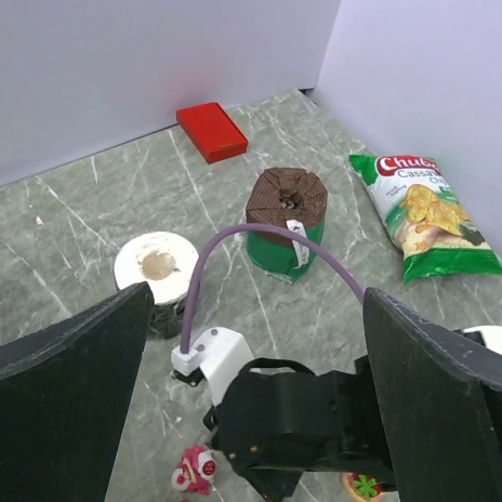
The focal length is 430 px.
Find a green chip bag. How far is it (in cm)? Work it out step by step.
Pixel: (428, 225)
Edge pixels: (388, 231), (455, 200)
Size in pixels = sqrt((455 - 388)^2 + (231 - 200)^2) = 74 px
Physical size: about 12.0 cm
Distance from the camera = focal length * physical size / size in pixels = 430 * 12.0 / 74 = 69.7 cm
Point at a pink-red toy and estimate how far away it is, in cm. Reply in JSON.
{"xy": [195, 470], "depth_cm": 42.0}
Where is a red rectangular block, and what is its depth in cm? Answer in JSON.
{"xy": [207, 123], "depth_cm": 78.3}
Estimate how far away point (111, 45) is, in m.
0.618
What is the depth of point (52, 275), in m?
0.574
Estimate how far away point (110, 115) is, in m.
0.705
